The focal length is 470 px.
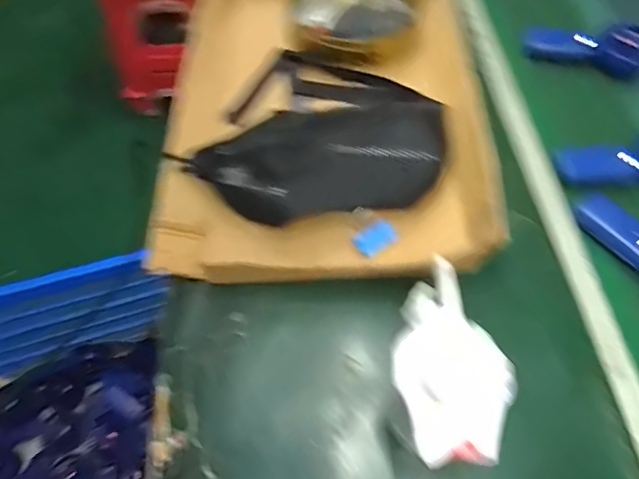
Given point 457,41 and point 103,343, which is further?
point 103,343

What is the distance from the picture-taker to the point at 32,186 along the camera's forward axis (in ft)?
6.02

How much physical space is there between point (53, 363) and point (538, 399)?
993 millimetres

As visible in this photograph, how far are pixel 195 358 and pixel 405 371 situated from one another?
0.705ft

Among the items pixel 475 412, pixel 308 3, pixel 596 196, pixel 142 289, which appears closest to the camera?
pixel 475 412

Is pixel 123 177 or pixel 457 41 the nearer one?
pixel 457 41

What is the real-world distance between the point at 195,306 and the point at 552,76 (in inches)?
22.99

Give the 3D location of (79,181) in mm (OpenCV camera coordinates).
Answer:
(-913, -227, 1844)

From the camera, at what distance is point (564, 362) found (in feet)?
1.46

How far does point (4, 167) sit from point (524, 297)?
191.5 centimetres

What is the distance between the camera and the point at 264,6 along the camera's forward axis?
66.4cm

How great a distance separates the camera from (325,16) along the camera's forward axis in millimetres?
664

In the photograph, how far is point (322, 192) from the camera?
1.581 ft

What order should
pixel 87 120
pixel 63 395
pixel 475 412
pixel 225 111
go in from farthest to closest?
1. pixel 87 120
2. pixel 63 395
3. pixel 225 111
4. pixel 475 412

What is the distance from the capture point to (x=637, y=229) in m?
0.48

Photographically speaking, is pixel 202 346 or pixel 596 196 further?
pixel 596 196

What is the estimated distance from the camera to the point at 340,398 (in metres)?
0.43

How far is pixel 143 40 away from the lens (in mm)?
1299

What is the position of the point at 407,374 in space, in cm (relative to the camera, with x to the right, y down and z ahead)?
(5.8, 8.8, 30.9)

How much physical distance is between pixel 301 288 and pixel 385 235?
0.337ft

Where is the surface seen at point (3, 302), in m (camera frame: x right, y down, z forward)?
(-0.530, 0.104, 0.837)

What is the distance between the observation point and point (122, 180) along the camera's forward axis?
6.308 feet

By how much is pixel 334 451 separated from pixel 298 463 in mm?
32
